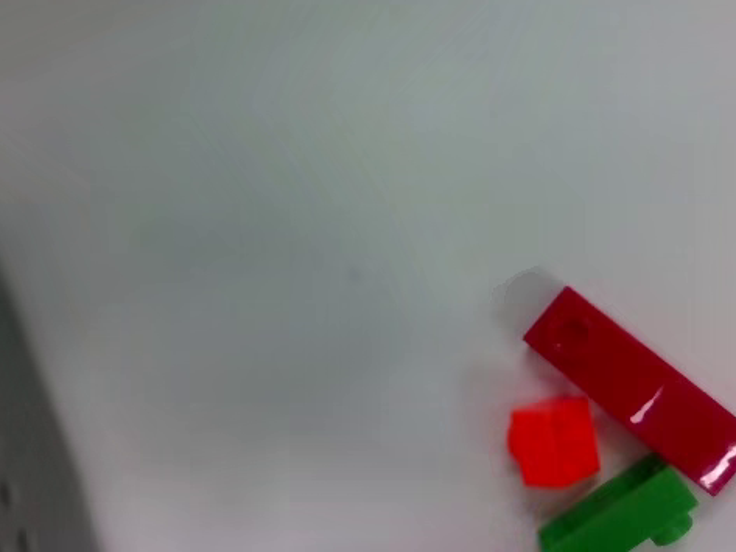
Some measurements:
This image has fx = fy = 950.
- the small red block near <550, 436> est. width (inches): 0.7
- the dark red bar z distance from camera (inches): 7.6
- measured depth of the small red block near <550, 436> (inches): 7.7
